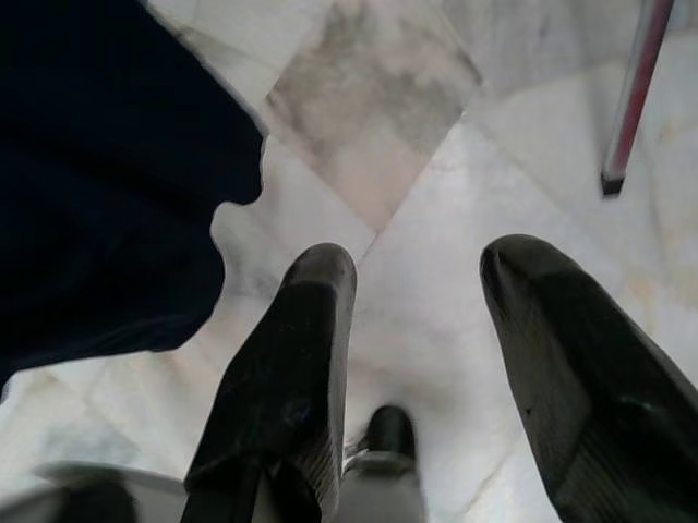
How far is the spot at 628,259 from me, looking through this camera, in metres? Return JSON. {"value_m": 0.601}
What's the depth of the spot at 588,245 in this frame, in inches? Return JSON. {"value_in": 24.1}
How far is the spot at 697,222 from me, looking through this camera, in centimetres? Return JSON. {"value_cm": 59.0}
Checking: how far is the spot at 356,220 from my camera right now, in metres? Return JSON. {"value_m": 0.680}
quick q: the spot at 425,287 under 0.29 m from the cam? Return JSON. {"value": false}
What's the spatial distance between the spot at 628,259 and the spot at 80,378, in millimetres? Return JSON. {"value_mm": 886}
